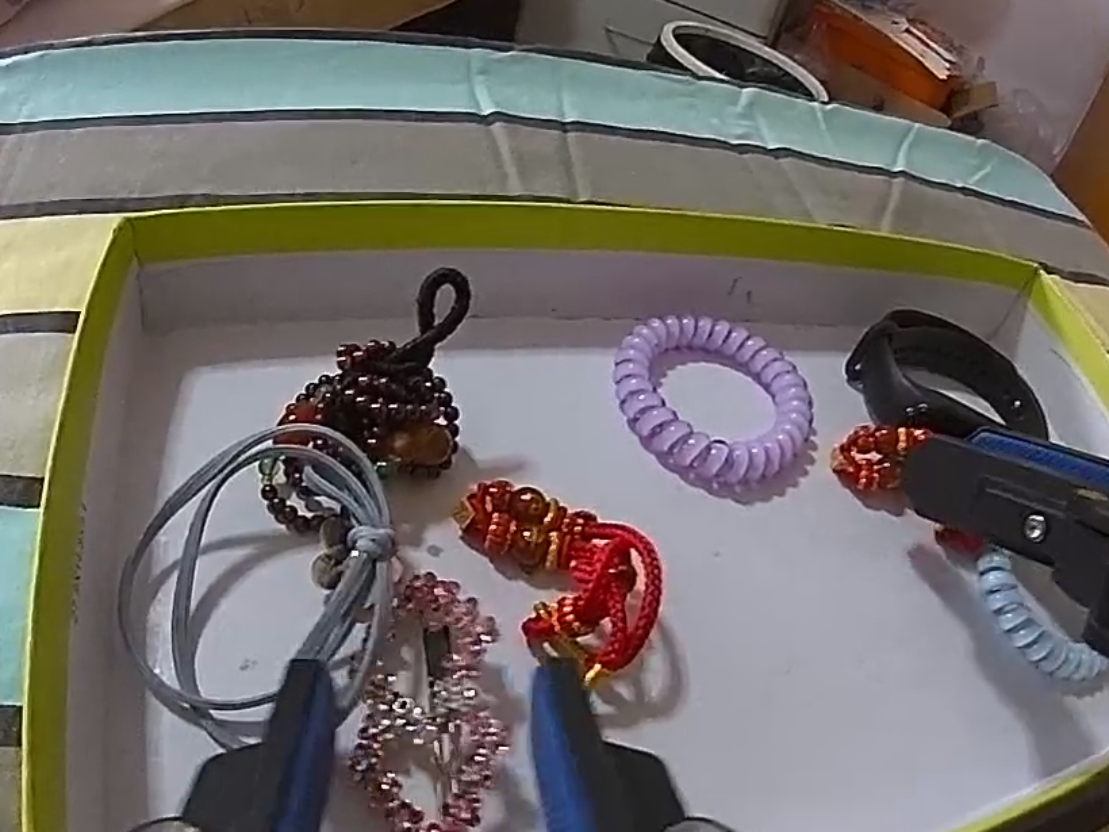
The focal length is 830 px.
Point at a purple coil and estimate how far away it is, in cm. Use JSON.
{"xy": [716, 464], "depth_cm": 17.6}
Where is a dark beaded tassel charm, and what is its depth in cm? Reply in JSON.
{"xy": [384, 397], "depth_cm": 15.9}
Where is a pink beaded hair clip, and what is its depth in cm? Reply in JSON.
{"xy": [445, 727], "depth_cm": 13.7}
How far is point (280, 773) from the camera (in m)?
0.093
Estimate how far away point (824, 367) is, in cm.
21.1
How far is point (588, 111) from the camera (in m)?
0.286
